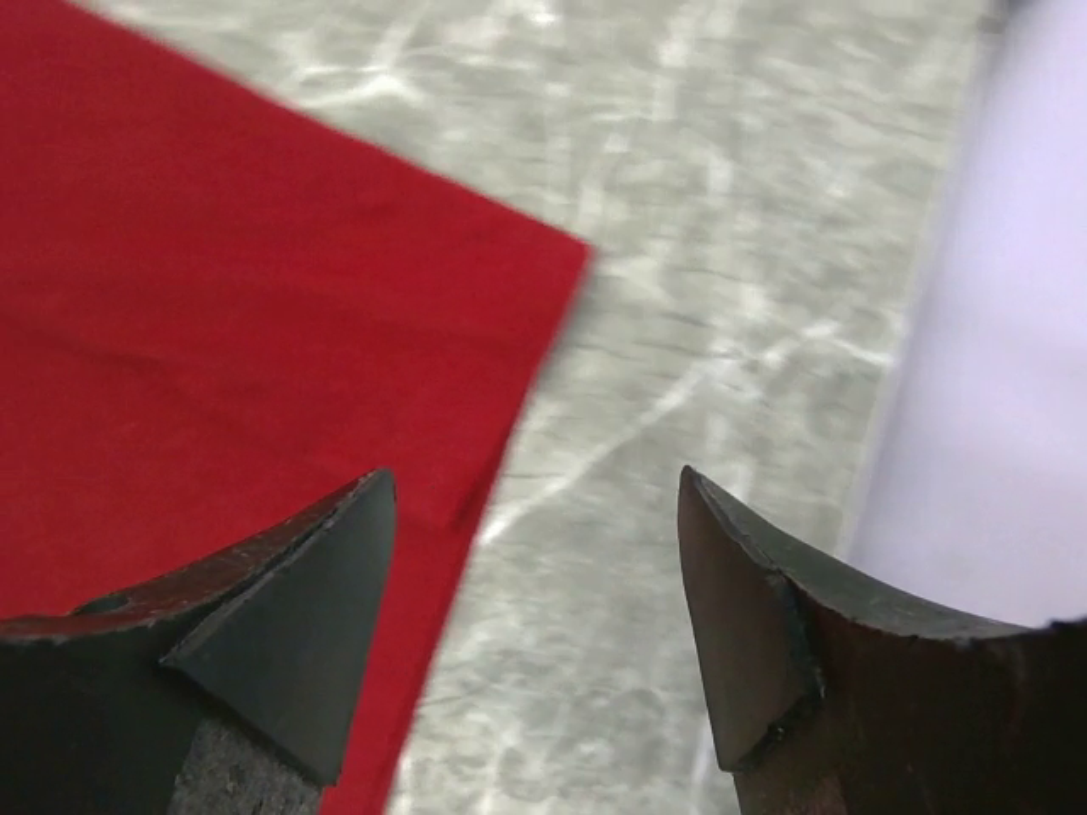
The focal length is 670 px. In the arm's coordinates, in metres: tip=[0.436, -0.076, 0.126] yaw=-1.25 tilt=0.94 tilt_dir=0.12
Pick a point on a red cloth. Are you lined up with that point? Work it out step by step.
Red cloth: at (259, 313)
Where the gripper would land if lowered straight down: (471, 461)
Gap right in the image ≈ -0.075 m
Gap up in the image ≈ 0.053 m
Image right, in the arm's axes = (cos(yaw), sin(yaw)) = (cos(-1.25), sin(-1.25)) = (0.315, -0.949)
Image up, in the arm's axes = (-sin(yaw), cos(yaw)) = (0.949, 0.315)
Move = gap right × image right + gap up × image up = -0.075 × (0.315, -0.949) + 0.053 × (0.949, 0.315) = (0.027, 0.088) m
Goal = tip + move = (0.436, -0.076) + (0.027, 0.088) = (0.463, 0.012) m
Length of the move = √(0.027² + 0.088²) = 0.092 m
Lined up (within 0.02 m)? 0.092 ≥ 0.02, so no
